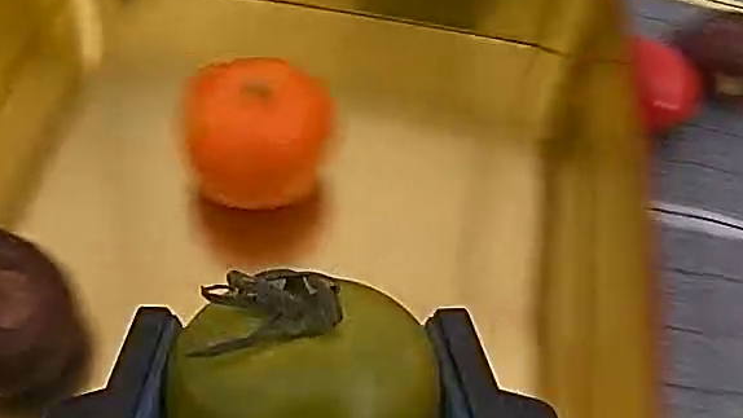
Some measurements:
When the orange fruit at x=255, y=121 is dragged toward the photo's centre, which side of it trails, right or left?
left
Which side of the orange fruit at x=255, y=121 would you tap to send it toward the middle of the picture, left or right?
left
